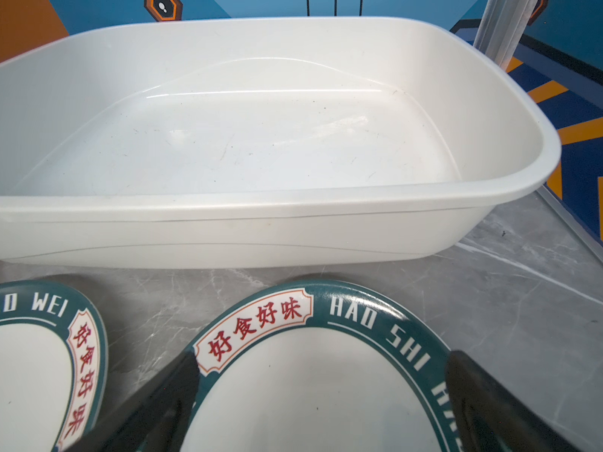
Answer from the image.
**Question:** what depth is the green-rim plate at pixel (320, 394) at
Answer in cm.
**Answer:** 14.9 centimetres.

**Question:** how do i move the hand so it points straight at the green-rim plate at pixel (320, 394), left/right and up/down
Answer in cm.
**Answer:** Right 0.1 centimetres / down 6.6 centimetres.

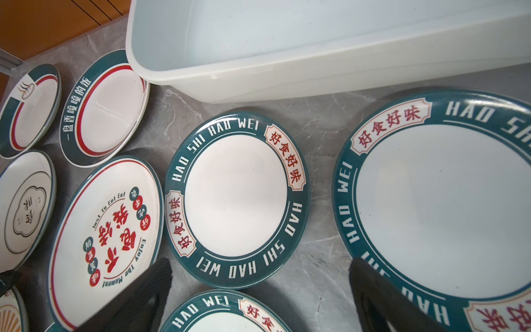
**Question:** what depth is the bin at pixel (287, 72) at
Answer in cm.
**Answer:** 15.7 centimetres.

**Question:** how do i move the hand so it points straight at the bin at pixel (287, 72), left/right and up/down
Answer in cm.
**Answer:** Right 2.6 centimetres / up 7.9 centimetres.

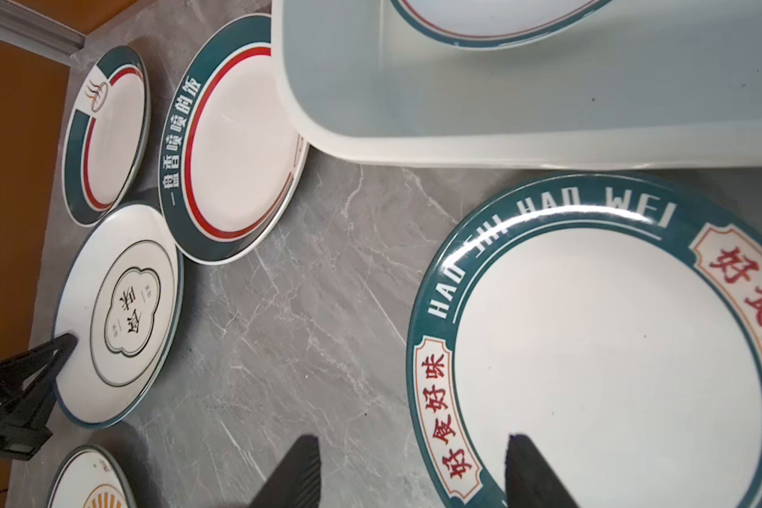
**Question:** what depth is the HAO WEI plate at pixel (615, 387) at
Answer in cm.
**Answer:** 18.6 centimetres.

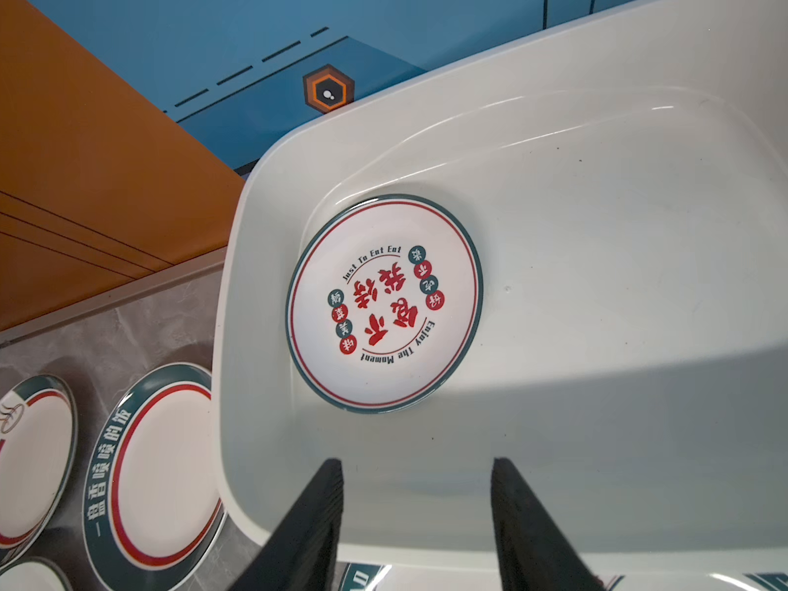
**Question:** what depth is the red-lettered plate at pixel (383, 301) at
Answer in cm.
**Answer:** 31.9 centimetres.

